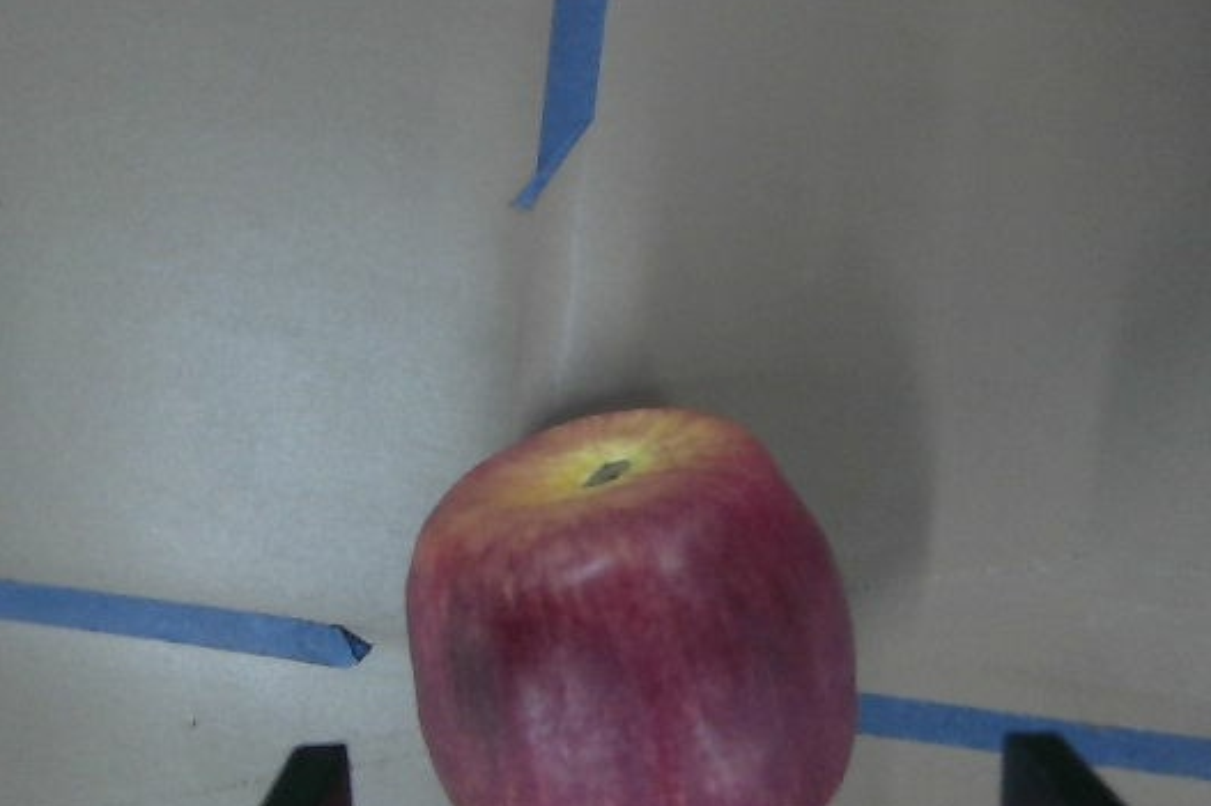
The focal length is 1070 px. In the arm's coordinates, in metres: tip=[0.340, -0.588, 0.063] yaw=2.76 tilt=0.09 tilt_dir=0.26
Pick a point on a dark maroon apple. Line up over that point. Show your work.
Dark maroon apple: at (628, 628)
Going straight down, the gripper lands at: (669, 761)
Gap right in the picture ≈ -0.006 m
Gap up in the picture ≈ 0.022 m
Picture right, in the arm's axes = (cos(yaw), sin(yaw)) = (cos(2.76), sin(2.76)) = (-0.928, 0.372)
Picture up, in the arm's axes = (-sin(yaw), cos(yaw)) = (-0.372, -0.928)
Move = gap right * picture right + gap up * picture up = -0.006 * (-0.928, 0.372) + 0.022 * (-0.372, -0.928) = (-0.003, -0.023) m
Target = tip + move = (0.340, -0.588) + (-0.003, -0.023) = (0.337, -0.611) m
Distance to move = sqrt((-0.003)^2 + (-0.023)^2) = 0.023 m
Lined up before the move (within 0.02 m)? 0.023 >= 0.02, so no
